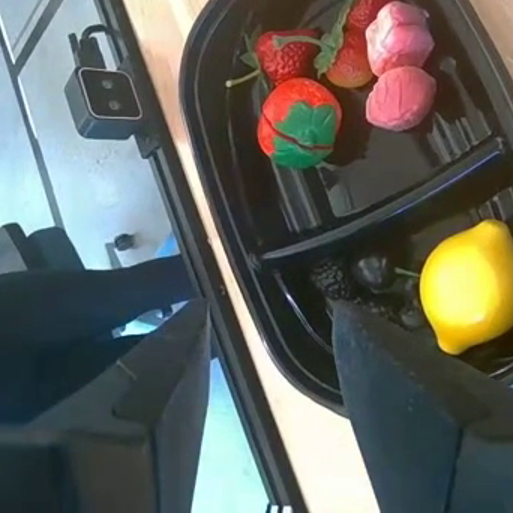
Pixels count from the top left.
If you rotated this photo by 180 degrees, would the lemon at (474, 275) be the higher of the two, compared with the red strawberry at (348, 72)? -> yes
Which would a vertical shutter slit moving right-to-left across the frame expose first, the red strawberry at (348, 72) or the lemon at (474, 275)? -> the lemon
After mirroring the image left-to-right, would the red strawberry at (348, 72) sit to the left or right of the lemon at (474, 275)? -> right
